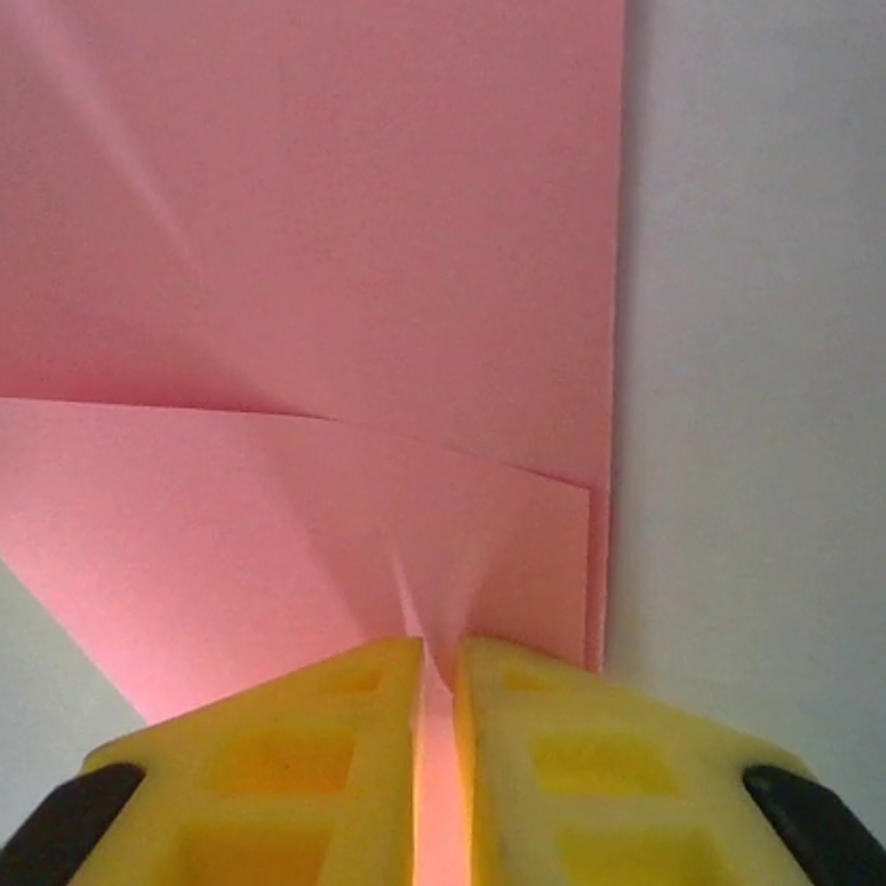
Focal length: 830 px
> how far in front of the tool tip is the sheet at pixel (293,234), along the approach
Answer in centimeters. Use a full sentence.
The sheet at pixel (293,234) lies ahead of the gripper tips, along the gripper axis, by 1.5 centimeters.
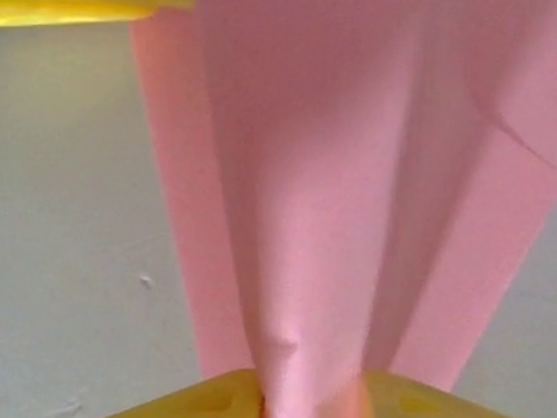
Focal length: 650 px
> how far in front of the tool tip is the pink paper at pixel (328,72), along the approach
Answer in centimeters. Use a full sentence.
The pink paper at pixel (328,72) lies ahead of the gripper tips, along the gripper axis, by 4.0 centimeters.
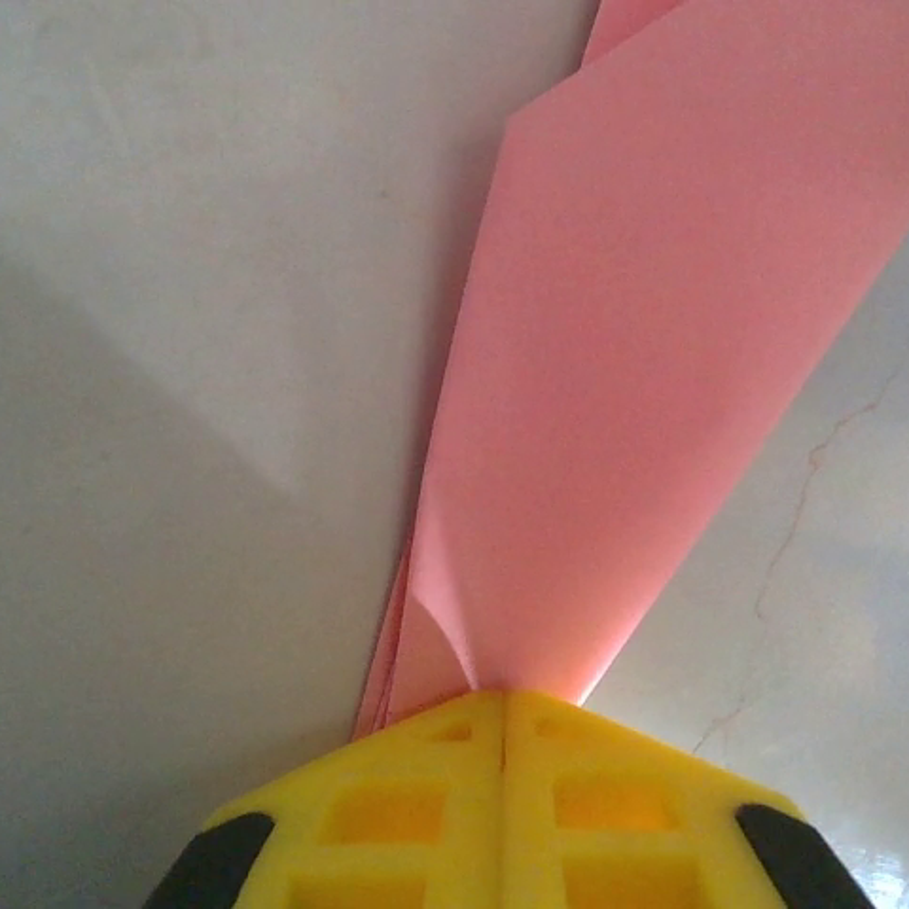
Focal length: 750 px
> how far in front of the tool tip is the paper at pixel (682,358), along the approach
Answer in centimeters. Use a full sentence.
The paper at pixel (682,358) lies ahead of the gripper tips, along the gripper axis, by 2.8 centimeters.
